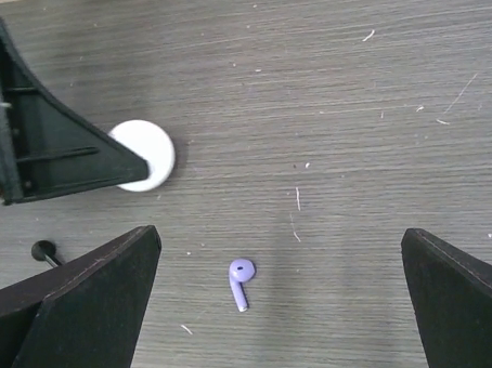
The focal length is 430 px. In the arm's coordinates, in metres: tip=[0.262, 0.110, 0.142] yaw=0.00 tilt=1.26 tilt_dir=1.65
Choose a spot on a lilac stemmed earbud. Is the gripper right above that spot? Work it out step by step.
Lilac stemmed earbud: at (243, 271)
Spot straight below the gripper: (331, 288)
Gap right in the image ≈ -0.055 m
Gap up in the image ≈ 0.011 m
Image right, in the arm's axes = (cos(yaw), sin(yaw)) = (cos(0.00), sin(0.00)) = (1.000, 0.000)
Image up, in the arm's axes = (-sin(yaw), cos(yaw)) = (0.000, 1.000)
Move = gap right × image right + gap up × image up = -0.055 × (1.000, 0.000) + 0.011 × (0.000, 1.000) = (-0.055, 0.011) m
New position = tip + move = (0.262, 0.110) + (-0.055, 0.011) = (0.207, 0.121) m
Distance to move = √((-0.055)² + 0.011²) = 0.056 m
Lined up (within 0.02 m)? 0.056 ≥ 0.02, so no
